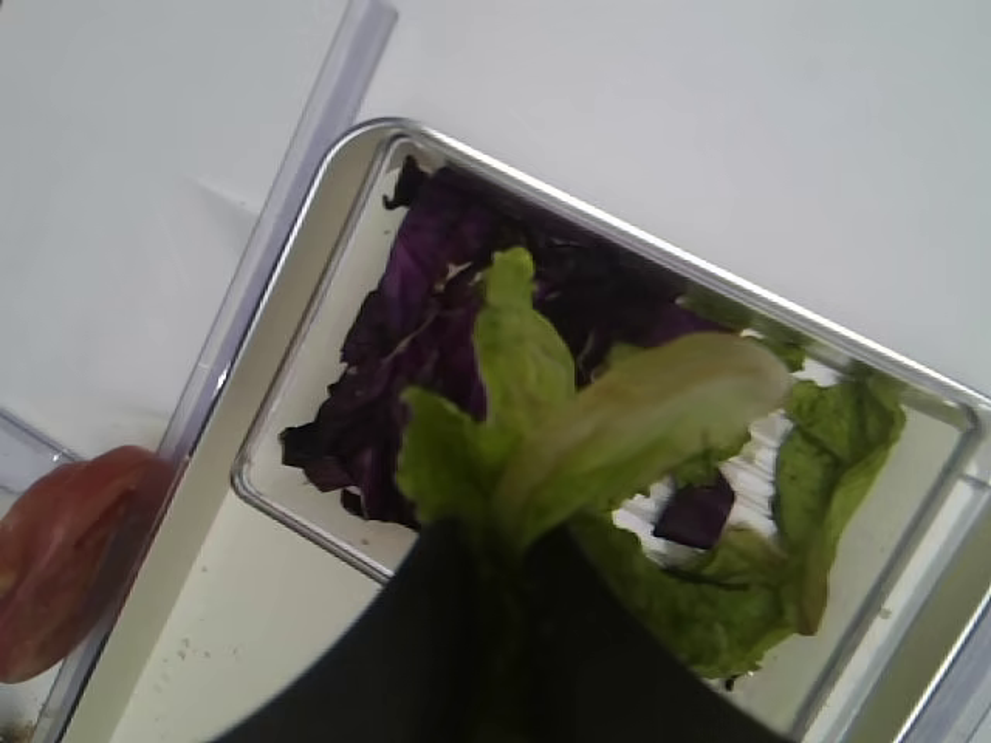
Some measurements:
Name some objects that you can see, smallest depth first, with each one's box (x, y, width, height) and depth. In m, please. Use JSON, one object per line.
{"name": "clear plastic tray", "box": [232, 121, 757, 622], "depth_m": 0.259}
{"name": "red tomato", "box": [0, 446, 167, 237], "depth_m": 0.263}

